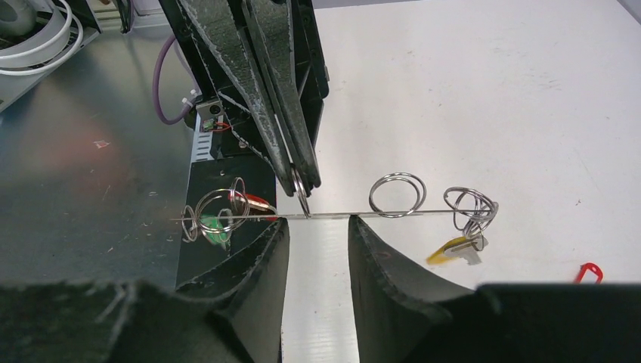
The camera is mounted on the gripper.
distance gripper fingertips→the red-tagged key at (586, 266)? Reply in plain English.
=> 40.7 cm.
how much do we shift the wrist sideways to center the fingers on the yellow tag
Reply in plain English.
=> Looks like 14.5 cm to the right.
How far forward along the gripper's axis does the yellow tag sit relative to the gripper's fingertips? Reply in plain English.
=> Around 10.4 cm to go.
